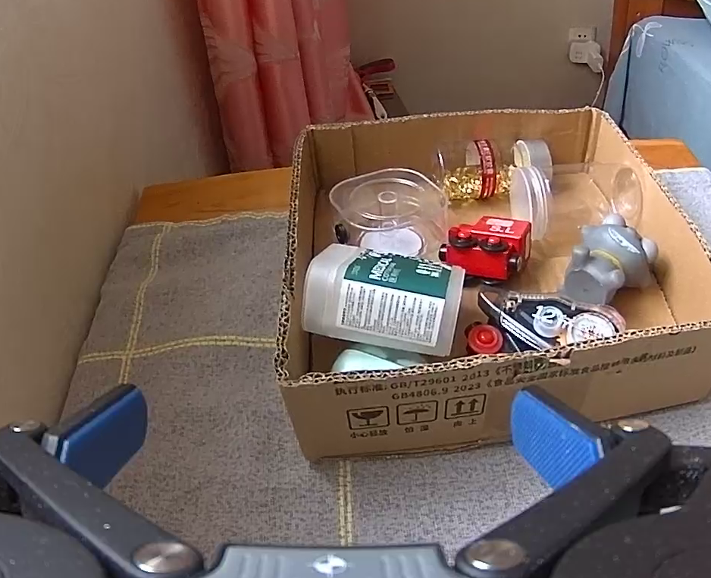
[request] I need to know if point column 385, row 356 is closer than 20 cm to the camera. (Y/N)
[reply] N
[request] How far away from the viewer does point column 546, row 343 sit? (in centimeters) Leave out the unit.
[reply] 28.9
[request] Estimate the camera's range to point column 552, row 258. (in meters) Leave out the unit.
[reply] 0.385
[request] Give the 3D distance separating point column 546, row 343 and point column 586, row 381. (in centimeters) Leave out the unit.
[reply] 3.2
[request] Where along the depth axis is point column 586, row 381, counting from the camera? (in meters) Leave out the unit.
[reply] 0.268
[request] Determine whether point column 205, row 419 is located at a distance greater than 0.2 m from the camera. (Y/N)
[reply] Y
